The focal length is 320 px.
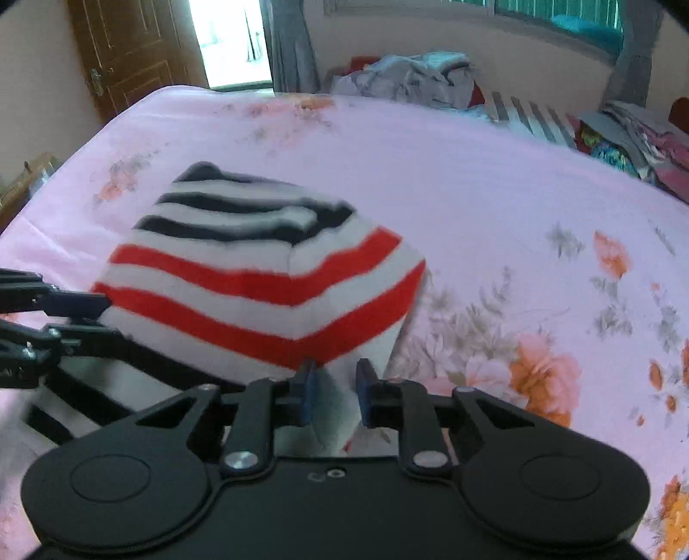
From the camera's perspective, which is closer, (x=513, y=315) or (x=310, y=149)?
(x=513, y=315)

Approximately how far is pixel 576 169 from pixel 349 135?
306 millimetres

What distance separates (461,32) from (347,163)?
154.2 centimetres

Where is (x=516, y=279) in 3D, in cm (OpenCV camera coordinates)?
(13.9, -1.1, 22.4)

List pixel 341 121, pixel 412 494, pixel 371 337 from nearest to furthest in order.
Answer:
pixel 412 494 → pixel 371 337 → pixel 341 121

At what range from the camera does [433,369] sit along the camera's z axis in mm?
188

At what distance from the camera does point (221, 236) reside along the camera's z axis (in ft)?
0.707

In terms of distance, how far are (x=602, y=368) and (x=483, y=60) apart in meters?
1.690

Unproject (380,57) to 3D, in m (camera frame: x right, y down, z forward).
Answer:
(0.220, -1.255, 1.352)

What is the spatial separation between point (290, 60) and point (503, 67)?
1.144 metres

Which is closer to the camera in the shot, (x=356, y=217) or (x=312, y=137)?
(x=356, y=217)

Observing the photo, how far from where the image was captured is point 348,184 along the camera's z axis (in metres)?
0.298

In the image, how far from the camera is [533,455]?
5.2cm

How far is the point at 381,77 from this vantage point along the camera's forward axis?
0.972 metres

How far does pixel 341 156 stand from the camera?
0.331 m

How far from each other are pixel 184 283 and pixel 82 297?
8.2 cm

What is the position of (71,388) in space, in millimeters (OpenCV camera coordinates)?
(-164, 58, 138)

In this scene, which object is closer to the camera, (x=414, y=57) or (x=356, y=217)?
(x=356, y=217)

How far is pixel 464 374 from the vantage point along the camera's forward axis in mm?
185

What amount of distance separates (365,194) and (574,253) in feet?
0.676

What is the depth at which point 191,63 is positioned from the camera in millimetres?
1735

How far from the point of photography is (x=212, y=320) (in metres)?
0.172

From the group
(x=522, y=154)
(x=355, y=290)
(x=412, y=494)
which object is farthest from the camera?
(x=522, y=154)
